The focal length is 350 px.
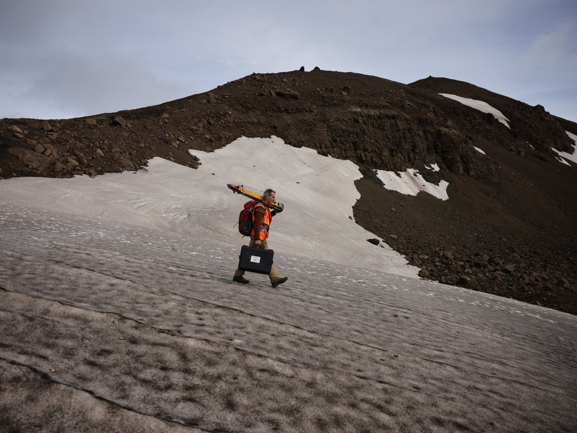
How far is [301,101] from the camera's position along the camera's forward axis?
3833 centimetres

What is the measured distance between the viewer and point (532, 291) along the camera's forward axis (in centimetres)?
1689

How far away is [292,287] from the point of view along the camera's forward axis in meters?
7.76

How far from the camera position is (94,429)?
2145mm

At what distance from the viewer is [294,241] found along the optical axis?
17.3 meters

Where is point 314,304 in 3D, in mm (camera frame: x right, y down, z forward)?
(466, 1629, 6540)

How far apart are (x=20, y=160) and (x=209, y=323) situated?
57.0 ft

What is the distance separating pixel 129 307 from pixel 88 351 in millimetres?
1319

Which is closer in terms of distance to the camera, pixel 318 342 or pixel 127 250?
pixel 318 342

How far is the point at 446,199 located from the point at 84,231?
3187 centimetres

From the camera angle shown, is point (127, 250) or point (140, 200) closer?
point (127, 250)

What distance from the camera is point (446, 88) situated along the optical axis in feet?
236

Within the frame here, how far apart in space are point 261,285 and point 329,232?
1286 centimetres

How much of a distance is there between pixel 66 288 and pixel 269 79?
4020 centimetres

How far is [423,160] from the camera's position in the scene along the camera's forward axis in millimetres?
38171

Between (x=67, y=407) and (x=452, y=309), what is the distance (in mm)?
8764

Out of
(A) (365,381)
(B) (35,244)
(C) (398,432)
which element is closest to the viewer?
(C) (398,432)

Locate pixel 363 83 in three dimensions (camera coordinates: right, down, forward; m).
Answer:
(9.88, -17.65, 47.42)

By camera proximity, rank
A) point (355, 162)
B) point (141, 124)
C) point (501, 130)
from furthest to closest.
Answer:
point (501, 130) → point (355, 162) → point (141, 124)

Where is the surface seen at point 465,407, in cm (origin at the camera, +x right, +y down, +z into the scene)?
(171, 186, 350)

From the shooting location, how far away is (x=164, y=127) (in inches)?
1062

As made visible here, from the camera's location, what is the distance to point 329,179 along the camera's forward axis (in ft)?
96.5

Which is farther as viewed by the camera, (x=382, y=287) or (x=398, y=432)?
(x=382, y=287)
